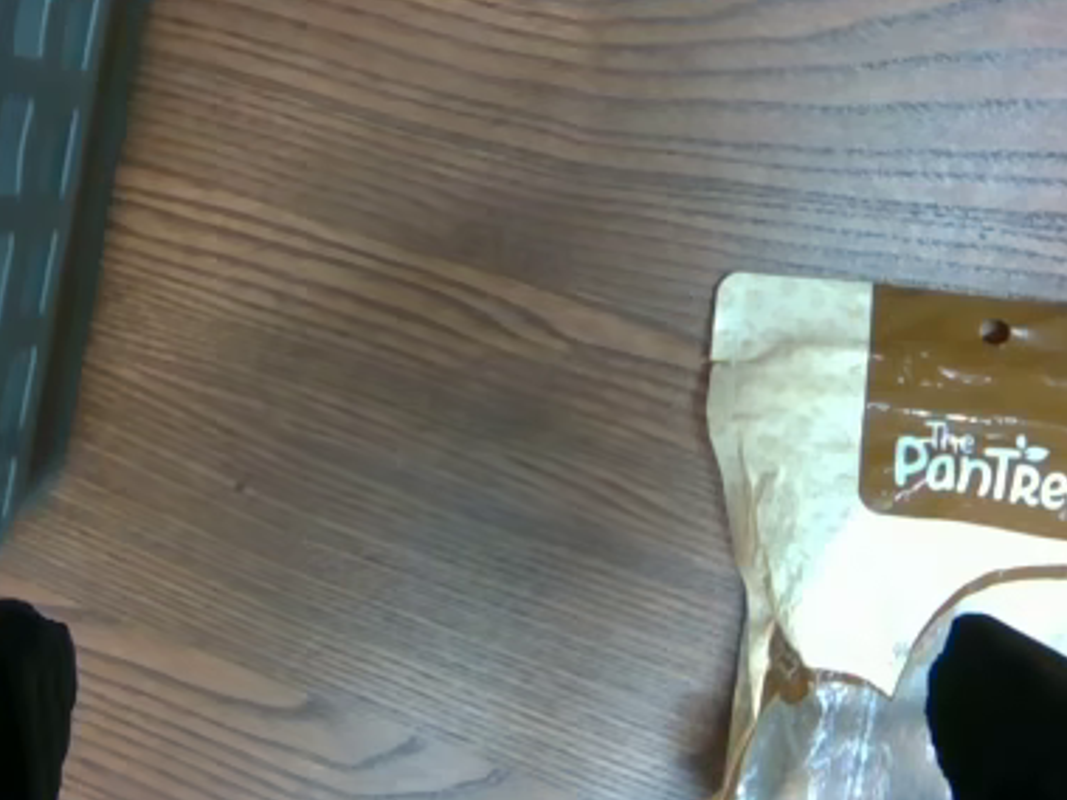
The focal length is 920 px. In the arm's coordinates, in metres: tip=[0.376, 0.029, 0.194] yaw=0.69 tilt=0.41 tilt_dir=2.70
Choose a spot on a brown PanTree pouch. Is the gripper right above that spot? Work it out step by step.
Brown PanTree pouch: at (1003, 457)
Spot straight below the gripper: (602, 386)
Offset right in the image ~ 0.111 m
Offset up in the image ~ -0.011 m
Image right, in the arm's axes = (cos(yaw), sin(yaw)) = (cos(0.69), sin(0.69)) = (0.771, 0.637)
Image up, in the arm's axes = (-sin(yaw), cos(yaw)) = (-0.637, 0.771)
Move = offset right * image right + offset up * image up = 0.111 * (0.771, 0.637) + (-0.011) * (-0.637, 0.771) = (0.093, 0.062) m
Target = tip + move = (0.376, 0.029) + (0.093, 0.062) = (0.469, 0.091) m
Length of the move = sqrt(0.093**2 + 0.062**2) = 0.112 m
Lined up (within 0.02 m)? 0.112 >= 0.02, so no
